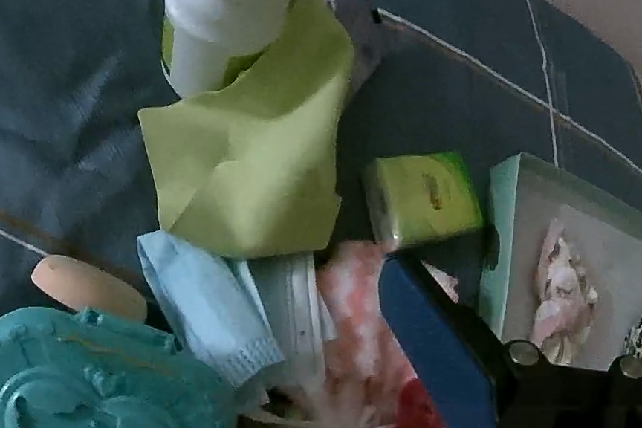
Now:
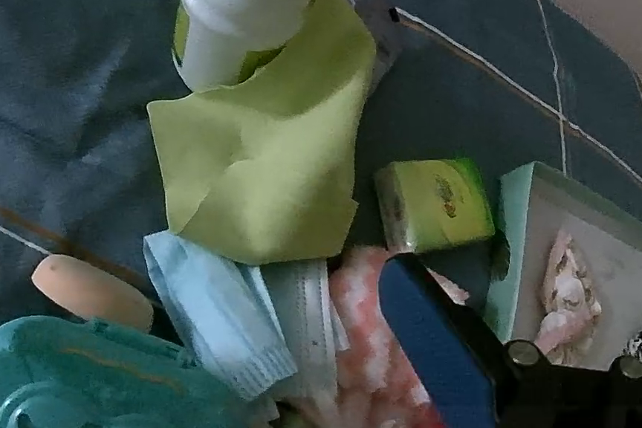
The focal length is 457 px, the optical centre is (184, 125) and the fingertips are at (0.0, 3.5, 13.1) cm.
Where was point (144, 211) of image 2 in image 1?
[138, 213]
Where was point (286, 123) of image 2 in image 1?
[270, 125]
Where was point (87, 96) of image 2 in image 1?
[82, 106]
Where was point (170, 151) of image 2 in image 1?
[161, 155]
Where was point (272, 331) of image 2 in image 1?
[259, 321]
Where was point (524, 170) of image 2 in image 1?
[511, 162]
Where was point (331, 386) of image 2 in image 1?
[319, 374]
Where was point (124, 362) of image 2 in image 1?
[116, 349]
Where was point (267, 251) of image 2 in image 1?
[253, 246]
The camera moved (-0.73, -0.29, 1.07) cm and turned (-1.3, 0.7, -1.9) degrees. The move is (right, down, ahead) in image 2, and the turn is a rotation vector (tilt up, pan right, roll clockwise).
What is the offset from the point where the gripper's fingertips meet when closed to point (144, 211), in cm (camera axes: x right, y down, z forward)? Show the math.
Match in image 1: (138, 213)
Lens distortion: small
Corrected for the turn = (138, 213) rotated by (1.3, -0.7, 1.9) degrees = (130, 201)
Shift in x = 130 - 144 = -14 px
Pixels from centre = 130 - 184 = -54 px
Depth = (focal length · move right - pixels from centre · move ahead) / shift = (457 · (-0.73) - (-54) · 1.07) / (-14) = (-333.61 - (-57.78)) / (-14) = -275.83 / (-14) = 19.7 cm
Right of the camera = (x - centre x) · depth / focal length = (144 - 184) · 19.7 / 457 = -1.7 cm
Down from the camera = (y - centre y) · depth / focal length = (211 - 125) · 19.7 / 457 = 3.7 cm
Offset = (right, down, depth) - fingertips = (-1.7, 3.7, 19.7) - (0.0, 3.5, 13.1) = (-1.7, 0.2, 6.6) cm
Would closing now pinch that exact spot? no
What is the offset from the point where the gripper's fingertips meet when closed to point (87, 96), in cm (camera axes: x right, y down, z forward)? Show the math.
Match in image 1: (82, 106)
Lens distortion: small
Corrected for the turn = (82, 106) rotated by (1.3, -0.7, 1.9) degrees = (77, 92)
Shift in x = 77 - 87 = -10 px
Pixels from centre = 77 - 184 = -107 px
Depth = (focal length · move right - pixels from centre · move ahead) / shift = (457 · (-0.73) - (-107) · 1.07) / (-10) = (-333.61 - (-114.49)) / (-10) = -219.12 / (-10) = 21.9 cm
Right of the camera ≈ -4.8 cm
Down from the camera ≈ -1.5 cm
Offset = (right, down, depth) - fingertips = (-4.8, -1.5, 21.9) - (0.0, 3.5, 13.1) = (-4.8, -5.0, 8.8) cm
Would closing now pinch that exact spot? no
